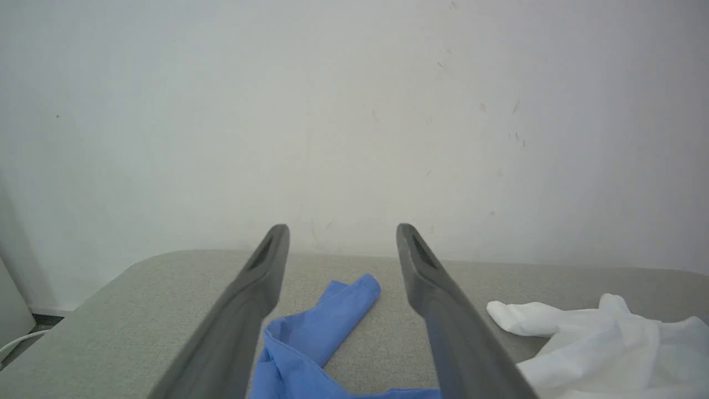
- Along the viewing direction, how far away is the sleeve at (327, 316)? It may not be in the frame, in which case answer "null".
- 296 mm
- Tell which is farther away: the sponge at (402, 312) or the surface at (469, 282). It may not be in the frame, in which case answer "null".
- null
